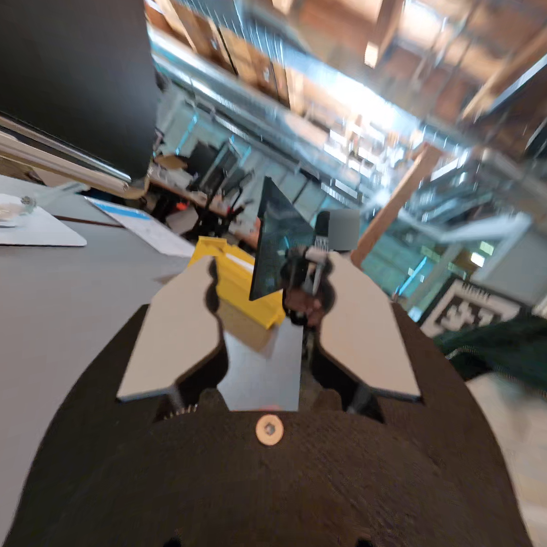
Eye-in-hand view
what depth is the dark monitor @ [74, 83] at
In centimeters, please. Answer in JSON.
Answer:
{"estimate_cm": 30.5}
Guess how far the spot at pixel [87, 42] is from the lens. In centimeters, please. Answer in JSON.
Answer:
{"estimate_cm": 31.6}
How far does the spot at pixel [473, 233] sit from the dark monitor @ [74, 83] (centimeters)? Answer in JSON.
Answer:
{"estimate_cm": 435.5}
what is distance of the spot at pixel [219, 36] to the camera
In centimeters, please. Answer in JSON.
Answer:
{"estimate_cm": 427.8}
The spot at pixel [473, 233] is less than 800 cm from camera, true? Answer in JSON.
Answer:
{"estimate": true}
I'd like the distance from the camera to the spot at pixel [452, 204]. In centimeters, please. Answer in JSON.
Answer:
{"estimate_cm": 324.1}
